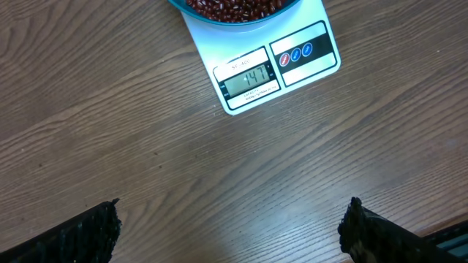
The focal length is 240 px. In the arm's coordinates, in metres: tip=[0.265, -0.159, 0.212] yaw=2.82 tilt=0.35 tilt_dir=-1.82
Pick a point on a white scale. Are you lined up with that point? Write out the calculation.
White scale: at (270, 55)
Where the gripper would land: (238, 140)
Gap right in the image ≈ 0.038 m
Gap up in the image ≈ 0.105 m
Image right, in the arm's axes = (cos(yaw), sin(yaw)) = (cos(2.82), sin(2.82)) = (-0.949, 0.316)
Image up, in the arm's axes = (-sin(yaw), cos(yaw)) = (-0.316, -0.949)
Move = gap right * image right + gap up * image up = 0.038 * (-0.949, 0.316) + 0.105 * (-0.316, -0.949) = (-0.069, -0.088) m
New position = tip + move = (0.265, -0.159) + (-0.069, -0.088) = (0.196, -0.247) m
Length of the move = sqrt((-0.069)^2 + (-0.088)^2) = 0.112 m
Lined up (within 0.02 m)? 0.112 >= 0.02, so no
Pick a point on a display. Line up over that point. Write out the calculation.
Display: at (254, 77)
Where the gripper would land: (238, 140)
Gap right in the image ≈ 0.019 m
Gap up in the image ≈ 0.080 m
Image right, in the arm's axes = (cos(yaw), sin(yaw)) = (cos(2.82), sin(2.82)) = (-0.949, 0.316)
Image up, in the arm's axes = (-sin(yaw), cos(yaw)) = (-0.316, -0.949)
Move = gap right * image right + gap up * image up = 0.019 * (-0.949, 0.316) + 0.080 * (-0.316, -0.949) = (-0.043, -0.070) m
New position = tip + move = (0.265, -0.159) + (-0.043, -0.070) = (0.222, -0.229) m
Length of the move = sqrt((-0.043)^2 + (-0.070)^2) = 0.082 m
Already lined up (within 0.02 m)? 0.082 >= 0.02, so no
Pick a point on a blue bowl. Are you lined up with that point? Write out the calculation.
Blue bowl: at (194, 14)
Where the gripper would land: (238, 140)
Gap right in the image ≈ -0.046 m
Gap up in the image ≈ 0.137 m
Image right, in the arm's axes = (cos(yaw), sin(yaw)) = (cos(2.82), sin(2.82)) = (-0.949, 0.316)
Image up, in the arm's axes = (-sin(yaw), cos(yaw)) = (-0.316, -0.949)
Move = gap right * image right + gap up * image up = -0.046 * (-0.949, 0.316) + 0.137 * (-0.316, -0.949) = (0.000, -0.145) m
New position = tip + move = (0.265, -0.159) + (0.000, -0.145) = (0.265, -0.304) m
Length of the move = sqrt(0.000^2 + (-0.145)^2) = 0.145 m
Lined up (within 0.02 m)? 0.145 >= 0.02, so no
